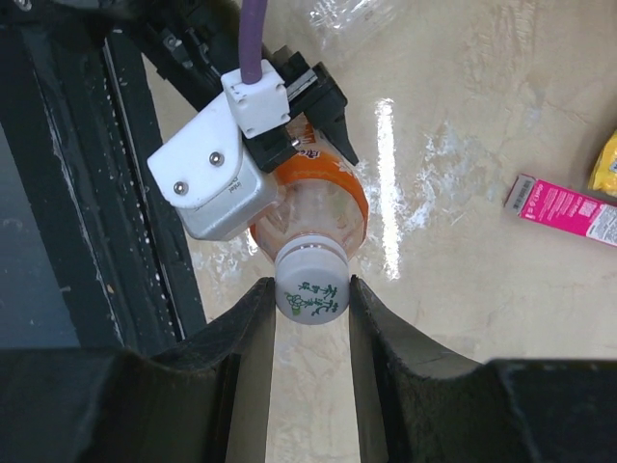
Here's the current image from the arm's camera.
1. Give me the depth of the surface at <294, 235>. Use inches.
6.2 inches
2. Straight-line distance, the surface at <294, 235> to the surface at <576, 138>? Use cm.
32.7 centimetres
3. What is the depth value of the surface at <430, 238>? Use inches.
15.1 inches
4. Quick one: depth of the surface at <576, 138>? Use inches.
13.7 inches
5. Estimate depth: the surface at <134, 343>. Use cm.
43.0 centimetres
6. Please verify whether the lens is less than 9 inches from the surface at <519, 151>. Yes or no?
no
